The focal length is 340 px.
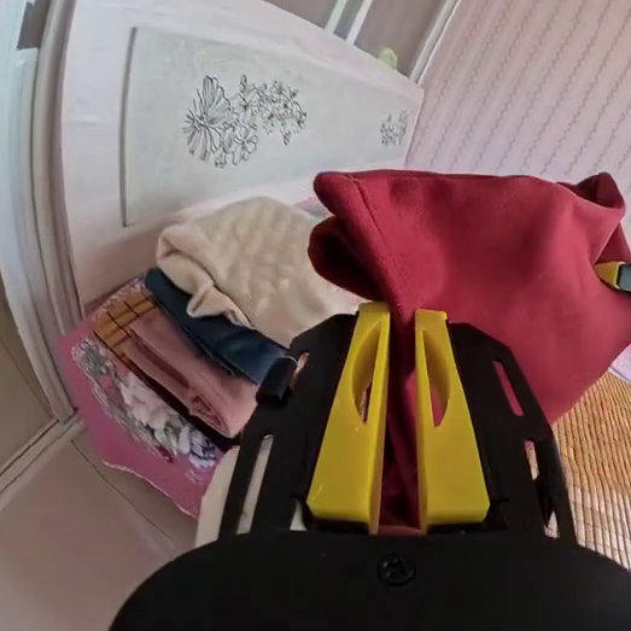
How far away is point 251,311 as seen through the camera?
1.329 ft

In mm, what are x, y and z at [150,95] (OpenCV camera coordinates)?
(-293, -342, 466)

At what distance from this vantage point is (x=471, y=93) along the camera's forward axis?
1617mm

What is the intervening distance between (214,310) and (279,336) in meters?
0.083

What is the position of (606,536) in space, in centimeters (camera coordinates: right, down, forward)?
(55.2, 47.8, 43.0)

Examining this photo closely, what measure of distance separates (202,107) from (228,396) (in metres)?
0.521

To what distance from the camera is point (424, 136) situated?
1888 millimetres

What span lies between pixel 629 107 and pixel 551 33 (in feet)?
2.157

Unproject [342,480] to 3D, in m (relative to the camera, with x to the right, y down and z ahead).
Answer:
(0.004, 0.035, 0.068)

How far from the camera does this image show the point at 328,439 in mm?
77

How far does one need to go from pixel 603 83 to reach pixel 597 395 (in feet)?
6.000

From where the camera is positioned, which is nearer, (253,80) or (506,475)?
(506,475)

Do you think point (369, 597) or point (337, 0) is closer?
point (369, 597)

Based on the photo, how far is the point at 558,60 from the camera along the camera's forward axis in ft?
4.098

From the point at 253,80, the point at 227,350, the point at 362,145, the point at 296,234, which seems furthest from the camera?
the point at 362,145

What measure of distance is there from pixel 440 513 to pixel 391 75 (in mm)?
1520

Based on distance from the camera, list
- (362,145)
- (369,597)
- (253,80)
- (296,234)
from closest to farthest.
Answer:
(369,597) → (296,234) → (253,80) → (362,145)

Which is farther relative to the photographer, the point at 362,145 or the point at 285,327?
the point at 362,145

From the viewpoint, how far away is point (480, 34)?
138.2cm

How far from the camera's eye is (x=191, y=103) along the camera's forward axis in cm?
54.1

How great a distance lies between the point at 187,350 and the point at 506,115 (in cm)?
213.0

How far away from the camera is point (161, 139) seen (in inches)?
21.03

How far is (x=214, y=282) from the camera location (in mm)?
418
